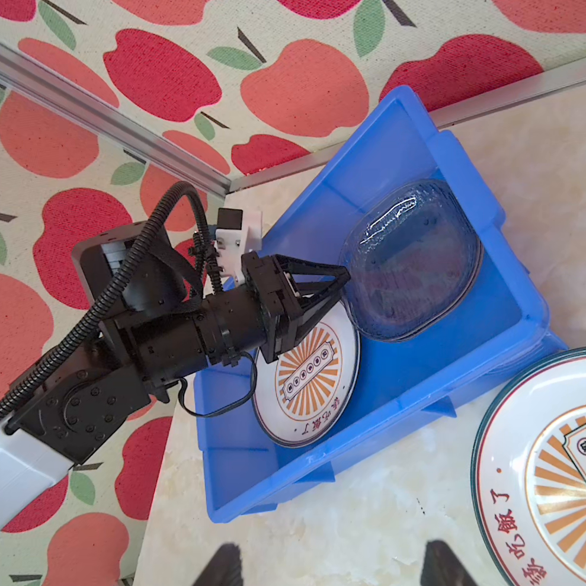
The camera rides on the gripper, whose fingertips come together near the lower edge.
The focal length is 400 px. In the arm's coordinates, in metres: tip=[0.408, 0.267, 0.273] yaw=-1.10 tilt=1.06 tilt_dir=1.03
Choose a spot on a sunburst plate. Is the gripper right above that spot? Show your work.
Sunburst plate: pixel (310, 378)
Spot straight below the gripper: (584, 518)
Offset right in the image ≈ -0.250 m
Offset up in the image ≈ 0.136 m
Image right, in the arm's axes = (cos(yaw), sin(yaw)) = (cos(-1.10), sin(-1.10)) = (0.454, -0.891)
Image up, in the arm's axes = (-sin(yaw), cos(yaw)) = (0.891, 0.454)
Move = offset right * image right + offset up * image up = -0.250 * (0.454, -0.891) + 0.136 * (0.891, 0.454) = (0.008, 0.284) m
Target = tip + move = (0.408, 0.267) + (0.008, 0.284) = (0.416, 0.551) m
Length of the move = sqrt(0.008^2 + 0.284^2) = 0.284 m
Lined up (within 0.02 m)? 0.284 >= 0.02, so no
